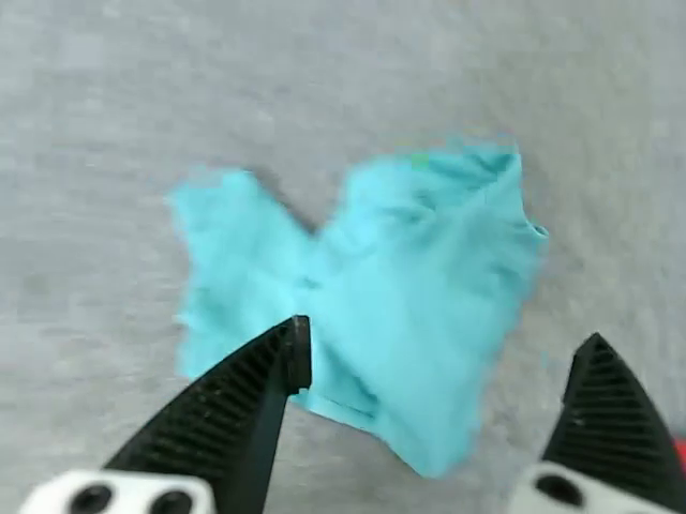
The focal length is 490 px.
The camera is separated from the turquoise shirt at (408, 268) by 27.0 centimetres.
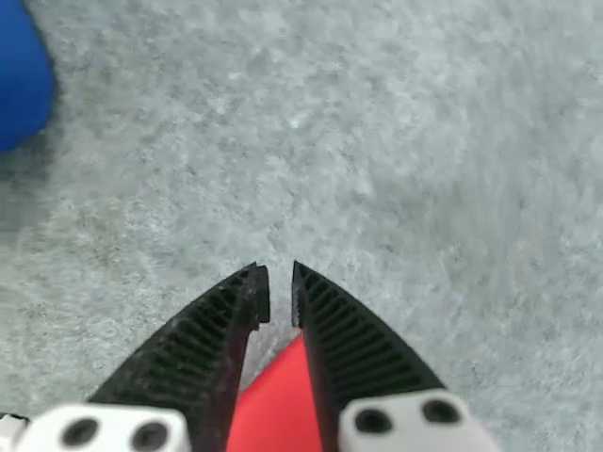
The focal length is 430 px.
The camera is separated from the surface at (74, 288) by 20.5 centimetres.
